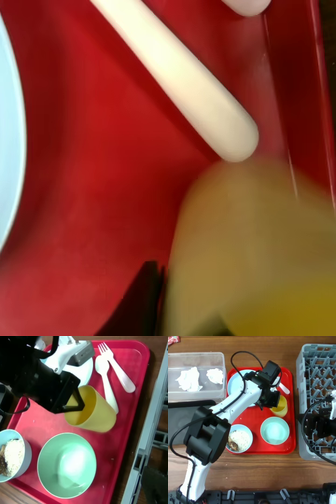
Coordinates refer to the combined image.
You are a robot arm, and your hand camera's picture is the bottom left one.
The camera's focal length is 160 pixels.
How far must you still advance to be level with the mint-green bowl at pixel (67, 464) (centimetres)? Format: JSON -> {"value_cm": 20.1}
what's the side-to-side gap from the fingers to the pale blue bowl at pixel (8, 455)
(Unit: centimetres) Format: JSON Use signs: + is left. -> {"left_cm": 13.9}
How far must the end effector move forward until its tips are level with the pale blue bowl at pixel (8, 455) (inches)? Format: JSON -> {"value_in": 9.7}
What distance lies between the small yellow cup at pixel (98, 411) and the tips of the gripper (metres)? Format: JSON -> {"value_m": 0.186}
